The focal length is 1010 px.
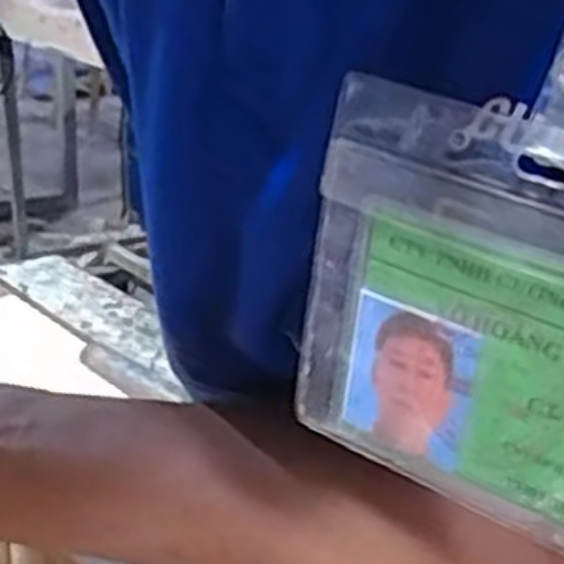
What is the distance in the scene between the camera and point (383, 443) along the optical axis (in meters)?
0.228

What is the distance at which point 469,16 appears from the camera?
8.09 inches

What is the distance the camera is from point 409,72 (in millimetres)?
217

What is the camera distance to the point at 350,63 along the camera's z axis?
221 millimetres

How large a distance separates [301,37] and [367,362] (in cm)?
7.2

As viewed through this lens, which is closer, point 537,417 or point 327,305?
point 537,417

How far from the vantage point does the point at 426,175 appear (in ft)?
0.676

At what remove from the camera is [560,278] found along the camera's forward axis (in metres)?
0.193

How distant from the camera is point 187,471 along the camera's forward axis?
322mm

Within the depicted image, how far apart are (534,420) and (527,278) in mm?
30

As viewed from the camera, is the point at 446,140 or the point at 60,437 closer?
the point at 446,140

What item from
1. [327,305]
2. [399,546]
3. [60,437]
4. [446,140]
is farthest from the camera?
[60,437]

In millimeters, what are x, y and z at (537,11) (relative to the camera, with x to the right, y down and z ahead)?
(49, -51, 197)

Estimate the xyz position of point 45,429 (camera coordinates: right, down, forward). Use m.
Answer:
(-0.081, 0.051, 0.348)

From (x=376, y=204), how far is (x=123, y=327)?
49.2cm

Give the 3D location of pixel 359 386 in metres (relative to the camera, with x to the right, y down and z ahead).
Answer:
(0.018, 0.024, 0.230)

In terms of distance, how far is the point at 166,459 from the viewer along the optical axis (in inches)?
12.89

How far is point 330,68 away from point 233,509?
14.7cm

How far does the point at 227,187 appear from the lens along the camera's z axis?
10.34 inches

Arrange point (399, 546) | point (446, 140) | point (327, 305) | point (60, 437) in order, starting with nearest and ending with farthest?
point (446, 140), point (327, 305), point (399, 546), point (60, 437)

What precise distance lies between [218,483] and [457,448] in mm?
119

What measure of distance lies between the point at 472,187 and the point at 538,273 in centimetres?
2.1
